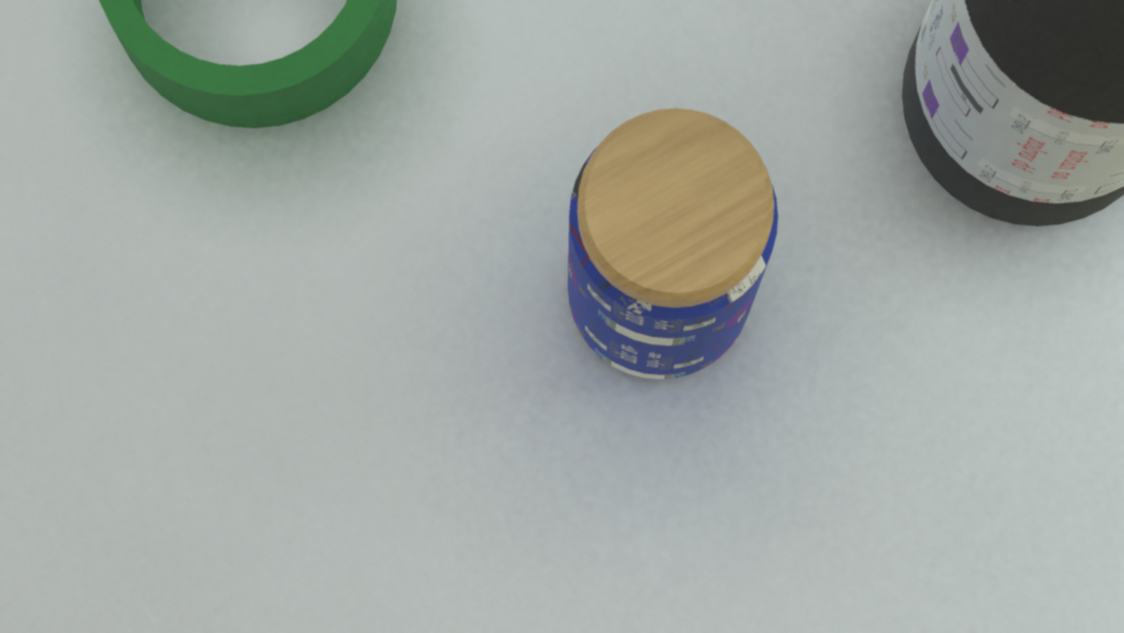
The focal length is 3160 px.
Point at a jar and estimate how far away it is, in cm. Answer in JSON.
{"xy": [669, 242], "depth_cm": 88.6}
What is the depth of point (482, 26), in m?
1.049
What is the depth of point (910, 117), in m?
1.033
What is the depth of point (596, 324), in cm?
97.1
